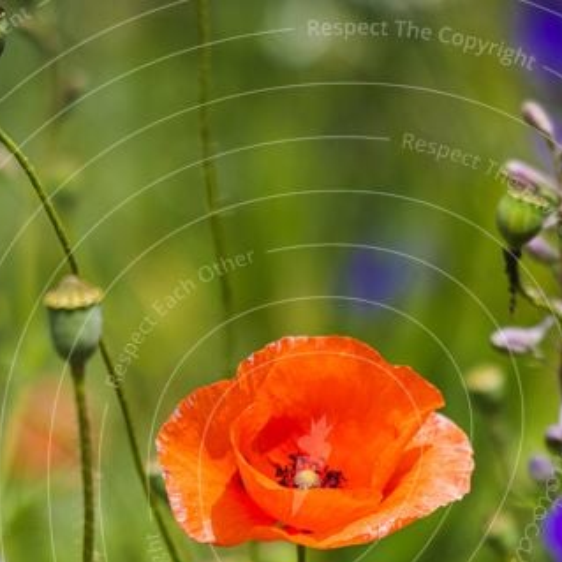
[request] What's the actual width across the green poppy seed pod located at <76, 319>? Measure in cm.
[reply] Looks like 1.0 centimeters.
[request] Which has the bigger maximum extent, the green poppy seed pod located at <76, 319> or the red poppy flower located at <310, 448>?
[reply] The red poppy flower, I'd say.
